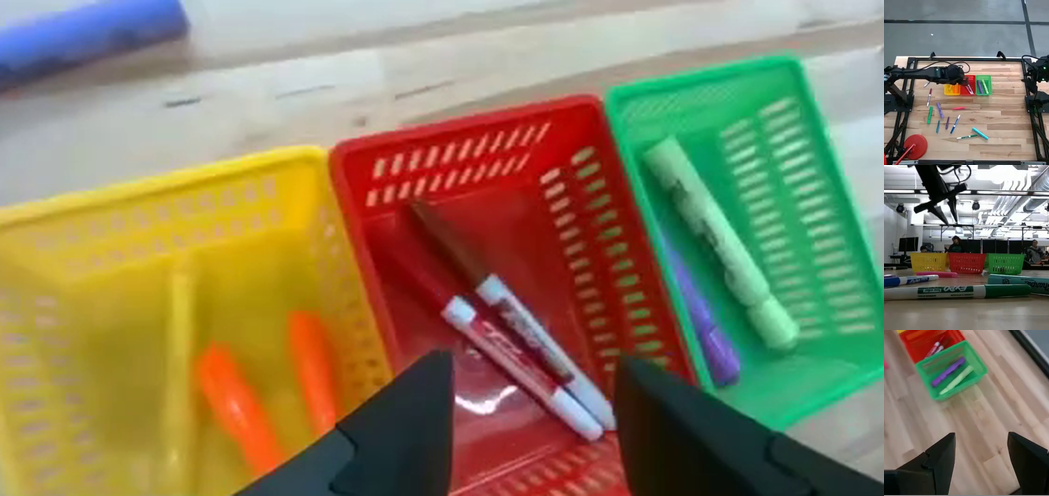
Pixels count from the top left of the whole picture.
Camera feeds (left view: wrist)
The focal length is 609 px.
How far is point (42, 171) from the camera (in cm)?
22.7
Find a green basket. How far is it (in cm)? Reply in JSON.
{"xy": [767, 218], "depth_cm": 31.0}
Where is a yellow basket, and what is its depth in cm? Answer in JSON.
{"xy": [109, 311], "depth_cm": 22.3}
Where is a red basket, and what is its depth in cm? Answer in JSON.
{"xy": [505, 180], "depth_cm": 28.0}
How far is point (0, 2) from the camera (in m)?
0.232
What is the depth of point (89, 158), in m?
0.233
